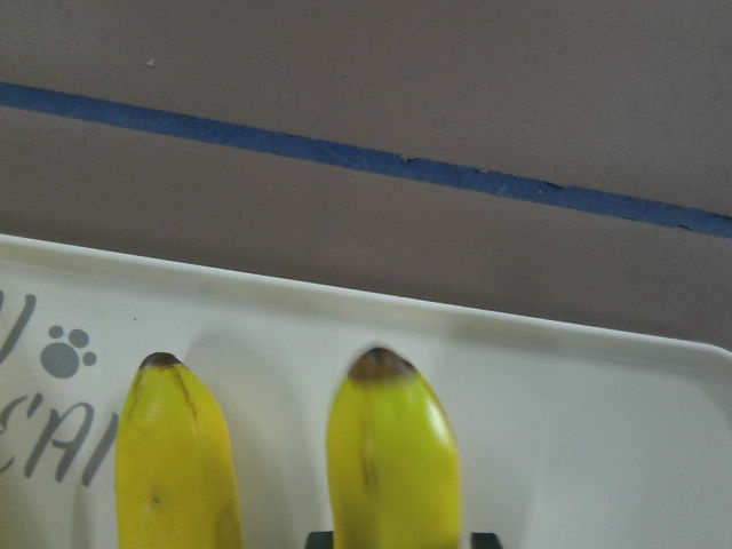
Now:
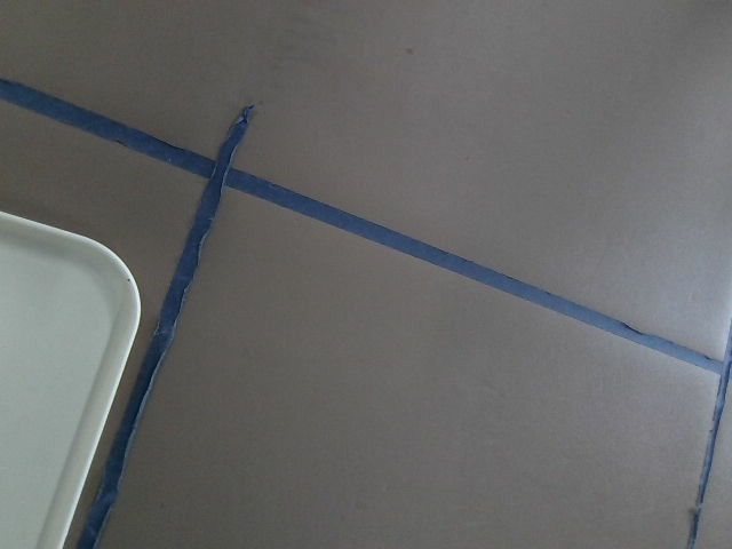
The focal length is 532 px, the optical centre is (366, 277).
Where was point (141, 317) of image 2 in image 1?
out of view
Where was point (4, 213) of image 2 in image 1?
[613, 331]
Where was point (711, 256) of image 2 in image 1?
out of view
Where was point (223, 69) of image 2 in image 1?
out of view
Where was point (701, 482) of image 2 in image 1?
out of view
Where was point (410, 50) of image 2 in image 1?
out of view
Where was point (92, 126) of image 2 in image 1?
[657, 215]
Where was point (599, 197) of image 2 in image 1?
out of view
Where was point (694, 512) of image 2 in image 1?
out of view
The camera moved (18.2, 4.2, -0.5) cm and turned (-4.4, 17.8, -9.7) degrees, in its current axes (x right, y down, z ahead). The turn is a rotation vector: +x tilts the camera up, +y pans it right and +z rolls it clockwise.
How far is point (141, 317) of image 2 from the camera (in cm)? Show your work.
In image 1: out of view, so can't triangulate
Depth ≈ 25.6 cm
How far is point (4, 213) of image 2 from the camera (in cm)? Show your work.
In image 1: (613, 331)
Lens distortion: small
Without the rotation = (613, 331) rotated by (4.4, -17.8, 9.7) degrees = (424, 311)
Shift in x = 424 - 4 = 420 px
Pixels from centre = 424 - 366 = 58 px
Depth = (focal length · move right - pixels from centre · move ahead) / shift = (532 · 18.2 - 58 · (-0.5)) / 420 = (9682.4 - (-29)) / 420 = 9711.4 / 420 = 23.1 cm
